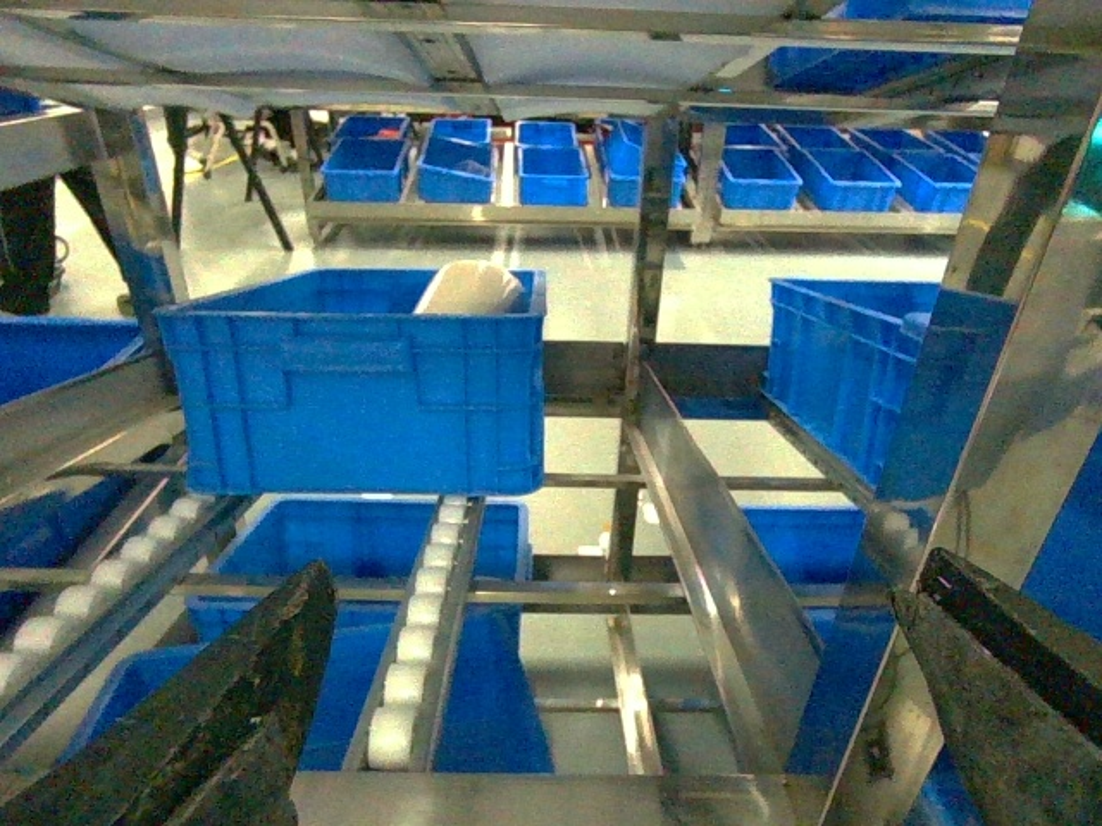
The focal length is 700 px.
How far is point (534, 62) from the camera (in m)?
0.537
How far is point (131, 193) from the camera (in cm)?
86.3
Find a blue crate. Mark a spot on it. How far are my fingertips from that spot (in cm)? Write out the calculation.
Where the fingertips would meet: pixel (627, 585), depth ≈ 10.0 cm
Blue crate: pixel (355, 394), depth ≈ 58.8 cm
Ahead = object depth − fingertip depth = 58.8 − 10.0 = 48.8 cm
Right of the fingertips ≈ -18.7 cm
Down from the fingertips ≈ -5.1 cm
Total distance = √(ahead² + right² + down²) = √(48.8² + (-18.7)² + (-5.1)²) = 52.5 cm
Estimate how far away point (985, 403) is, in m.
0.195
